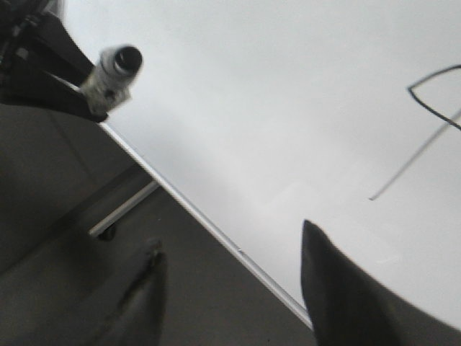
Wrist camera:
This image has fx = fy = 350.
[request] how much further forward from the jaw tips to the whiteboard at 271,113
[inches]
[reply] Looks like 12.7 in.
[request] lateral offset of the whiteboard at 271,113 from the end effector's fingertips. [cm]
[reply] Probably 4.6 cm right.
